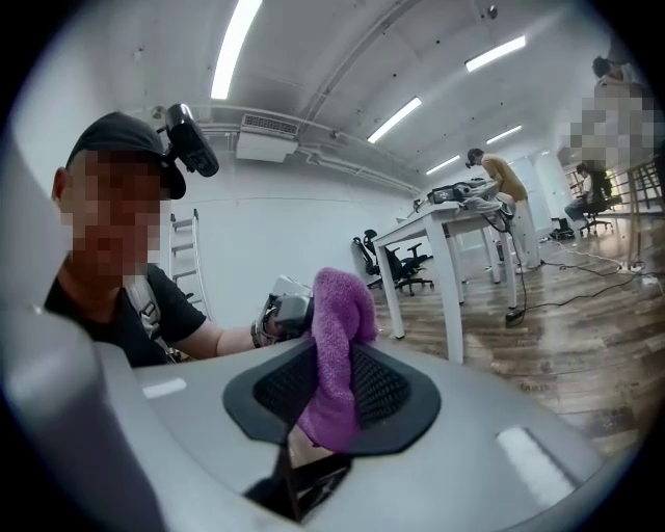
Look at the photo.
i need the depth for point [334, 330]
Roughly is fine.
0.1m
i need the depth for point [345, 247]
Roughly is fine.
3.2m
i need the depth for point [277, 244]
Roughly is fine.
2.5m
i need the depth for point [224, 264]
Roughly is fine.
2.0m
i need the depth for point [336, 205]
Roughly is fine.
3.3m
